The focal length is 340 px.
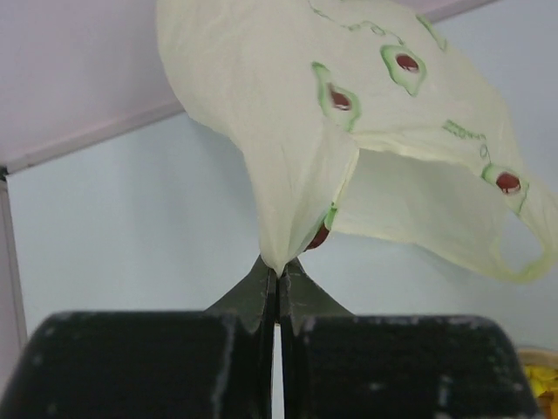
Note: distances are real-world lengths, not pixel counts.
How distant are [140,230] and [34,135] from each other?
0.23m

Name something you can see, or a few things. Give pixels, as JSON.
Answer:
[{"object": "bag", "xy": [349, 113]}]

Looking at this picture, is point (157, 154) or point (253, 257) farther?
point (157, 154)

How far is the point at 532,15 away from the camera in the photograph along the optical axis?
55.5 cm

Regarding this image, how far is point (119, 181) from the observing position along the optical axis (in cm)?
51.1

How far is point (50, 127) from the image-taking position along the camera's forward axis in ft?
1.67

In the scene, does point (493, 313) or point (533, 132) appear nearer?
point (493, 313)

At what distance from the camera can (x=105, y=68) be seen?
0.45 m

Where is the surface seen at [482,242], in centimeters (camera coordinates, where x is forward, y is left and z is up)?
(45.1, -26.8, -4.0)

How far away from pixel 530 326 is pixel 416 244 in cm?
16.8

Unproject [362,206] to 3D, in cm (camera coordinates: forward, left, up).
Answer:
(46.2, -10.9, 0.8)

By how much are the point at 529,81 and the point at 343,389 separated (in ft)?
2.14

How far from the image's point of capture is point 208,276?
462mm

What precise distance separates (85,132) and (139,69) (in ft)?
0.49

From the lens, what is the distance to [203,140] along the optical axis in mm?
521

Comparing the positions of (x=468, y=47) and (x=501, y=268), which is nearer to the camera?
(x=501, y=268)

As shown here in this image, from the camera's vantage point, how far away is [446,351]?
0.03 m

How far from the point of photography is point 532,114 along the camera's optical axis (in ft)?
1.65
